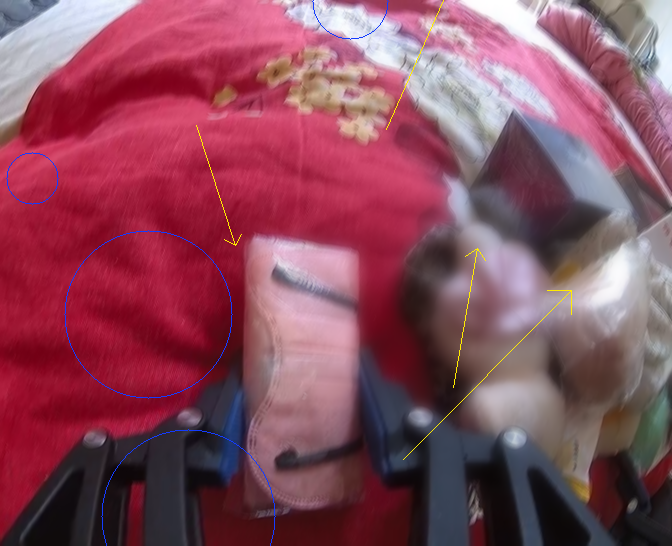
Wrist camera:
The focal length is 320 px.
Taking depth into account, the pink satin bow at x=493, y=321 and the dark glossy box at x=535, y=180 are 3.4 inches apart.
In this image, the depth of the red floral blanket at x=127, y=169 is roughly 4.6 inches.
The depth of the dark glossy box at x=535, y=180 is 5.4 inches.
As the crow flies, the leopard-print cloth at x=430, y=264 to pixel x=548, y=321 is 2.2 inches.
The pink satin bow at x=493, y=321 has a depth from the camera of 4.1 inches.
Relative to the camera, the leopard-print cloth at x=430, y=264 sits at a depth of 5.2 inches.
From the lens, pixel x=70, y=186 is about 4.1 inches away.
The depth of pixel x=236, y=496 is 3.2 inches.
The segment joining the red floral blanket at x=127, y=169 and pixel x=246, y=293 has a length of 3.3 inches.
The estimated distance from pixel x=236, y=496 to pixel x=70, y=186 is 5.6 inches.
